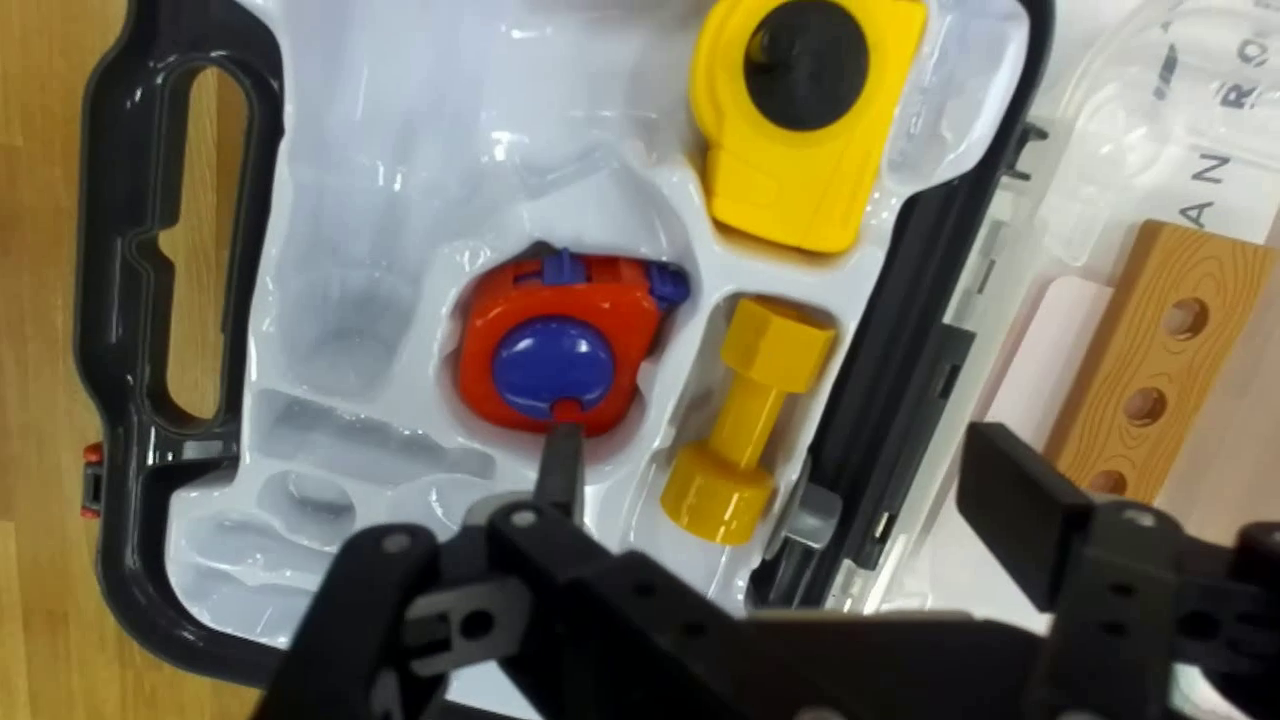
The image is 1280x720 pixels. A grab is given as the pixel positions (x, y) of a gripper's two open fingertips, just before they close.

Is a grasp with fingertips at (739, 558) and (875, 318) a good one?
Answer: No

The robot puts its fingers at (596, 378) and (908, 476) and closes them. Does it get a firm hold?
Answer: No

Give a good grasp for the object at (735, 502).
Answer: [[675, 547], [836, 290]]

